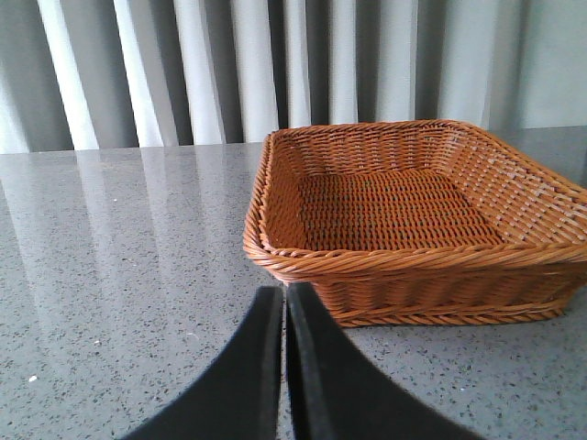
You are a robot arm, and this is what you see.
**Question:** Quick one: depth of the grey speckled worktop located at (120, 276), in centimetres? Just the number.
**Answer:** 38.0

**Question:** Which of these is closer to the viewer: the spot at pixel (271, 424) or the brown wicker basket located at (413, 261)?
**Answer:** spot at pixel (271, 424)

**Question:** What's the depth to the spot at pixel (27, 342), in centimetres? Just the number.
**Answer:** 30.8

**Question:** Find out if the spot at pixel (548, 49) is farther than 40 centimetres from the camera
(yes/no)
**Answer:** yes

**Question:** What's the z-distance of the spot at pixel (379, 26) from the camera, in centimetres? Just the number.
**Answer:** 71.2

